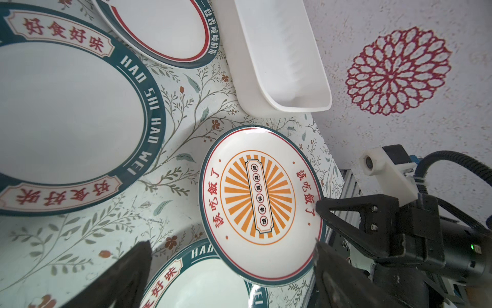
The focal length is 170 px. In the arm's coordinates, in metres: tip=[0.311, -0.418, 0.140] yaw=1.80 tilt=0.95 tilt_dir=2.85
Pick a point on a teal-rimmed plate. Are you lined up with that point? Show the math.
Teal-rimmed plate: at (202, 283)
Where the gripper would land if it went straight down: (167, 230)
Error right in the picture ≈ 0.049 m
Error up in the picture ≈ -0.059 m
Picture right, in the arm's axes = (cos(yaw), sin(yaw)) = (cos(1.80), sin(1.80)) = (-0.227, 0.974)
Picture up, in the arm's axes = (-sin(yaw), cos(yaw)) = (-0.974, -0.227)
Move = error right × picture right + error up × picture up = 0.049 × (-0.227, 0.974) + (-0.059) × (-0.974, -0.227) = (0.046, 0.061) m
Goal = tip + move = (0.311, -0.418) + (0.046, 0.061) = (0.357, -0.357) m
Distance to move = √(0.046² + 0.061²) = 0.076 m
Lined up (within 0.02 m)? 0.076 ≥ 0.02, so no
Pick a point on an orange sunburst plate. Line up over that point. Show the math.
Orange sunburst plate: at (259, 197)
Where the gripper would land if it went straight down: (167, 230)
Error right in the picture ≈ 0.101 m
Error up in the picture ≈ 0.036 m
Picture right, in the arm's axes = (cos(yaw), sin(yaw)) = (cos(1.80), sin(1.80)) = (-0.227, 0.974)
Picture up, in the arm's axes = (-sin(yaw), cos(yaw)) = (-0.974, -0.227)
Move = error right × picture right + error up × picture up = 0.101 × (-0.227, 0.974) + 0.036 × (-0.974, -0.227) = (-0.058, 0.090) m
Goal = tip + move = (0.311, -0.418) + (-0.058, 0.090) = (0.253, -0.328) m
Distance to move = √((-0.058)² + 0.090²) = 0.107 m
Lined up before moving (within 0.02 m)? 0.107 ≥ 0.02, so no
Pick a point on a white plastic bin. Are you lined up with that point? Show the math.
White plastic bin: at (279, 66)
Where the gripper would land if it went straight down: (167, 230)
Error right in the picture ≈ 0.213 m
Error up in the picture ≈ 0.323 m
Picture right, in the arm's axes = (cos(yaw), sin(yaw)) = (cos(1.80), sin(1.80)) = (-0.227, 0.974)
Picture up, in the arm's axes = (-sin(yaw), cos(yaw)) = (-0.974, -0.227)
Move = error right × picture right + error up × picture up = 0.213 × (-0.227, 0.974) + 0.323 × (-0.974, -0.227) = (-0.363, 0.134) m
Goal = tip + move = (0.311, -0.418) + (-0.363, 0.134) = (-0.052, -0.284) m
Distance to move = √((-0.363)² + 0.134²) = 0.387 m
Lined up (within 0.02 m)? 0.387 ≥ 0.02, so no
